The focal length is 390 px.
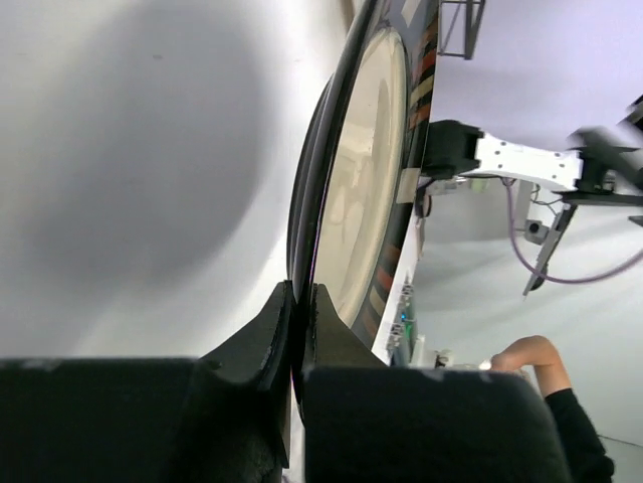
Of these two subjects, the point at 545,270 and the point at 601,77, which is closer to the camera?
the point at 601,77

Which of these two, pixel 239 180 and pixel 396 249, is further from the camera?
pixel 239 180

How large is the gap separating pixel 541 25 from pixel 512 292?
0.902 metres

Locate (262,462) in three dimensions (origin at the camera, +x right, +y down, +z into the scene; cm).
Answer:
(-1.0, 3.8, 6.8)

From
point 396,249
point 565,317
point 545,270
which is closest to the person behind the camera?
point 396,249

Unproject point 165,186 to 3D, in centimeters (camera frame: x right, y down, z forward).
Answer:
(-9.9, -3.7, 25.0)

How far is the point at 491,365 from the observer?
1.020 meters

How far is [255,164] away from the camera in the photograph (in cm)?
34.0

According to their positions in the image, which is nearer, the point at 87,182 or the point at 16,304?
the point at 16,304

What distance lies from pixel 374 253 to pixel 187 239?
0.130m

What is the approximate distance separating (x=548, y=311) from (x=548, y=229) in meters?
0.545

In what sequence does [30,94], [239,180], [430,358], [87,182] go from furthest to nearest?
[430,358] > [239,180] > [87,182] > [30,94]

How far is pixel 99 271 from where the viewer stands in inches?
8.46

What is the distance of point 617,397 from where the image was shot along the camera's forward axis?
5.232ft

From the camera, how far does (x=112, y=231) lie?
21.9 cm

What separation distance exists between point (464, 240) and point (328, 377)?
4.323 ft

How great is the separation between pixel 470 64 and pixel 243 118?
0.682m

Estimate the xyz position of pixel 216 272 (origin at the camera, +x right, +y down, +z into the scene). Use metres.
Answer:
(-0.082, 0.022, 0.312)

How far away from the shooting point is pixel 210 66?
0.272 metres

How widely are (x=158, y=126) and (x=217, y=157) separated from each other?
5.9 centimetres

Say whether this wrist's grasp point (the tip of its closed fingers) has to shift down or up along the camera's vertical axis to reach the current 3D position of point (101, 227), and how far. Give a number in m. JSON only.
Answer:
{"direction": "up", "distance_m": 0.026}

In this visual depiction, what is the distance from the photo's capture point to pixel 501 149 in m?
0.592

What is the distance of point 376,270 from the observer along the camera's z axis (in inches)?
10.69

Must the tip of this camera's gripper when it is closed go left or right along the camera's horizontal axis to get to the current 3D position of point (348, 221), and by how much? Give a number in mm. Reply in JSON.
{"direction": "right", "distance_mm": 22}

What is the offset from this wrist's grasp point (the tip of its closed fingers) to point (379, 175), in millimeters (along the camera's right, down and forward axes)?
(44, -61, 101)

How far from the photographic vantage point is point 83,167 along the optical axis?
0.651ft

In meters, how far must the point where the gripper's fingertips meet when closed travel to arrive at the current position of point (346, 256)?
0.088
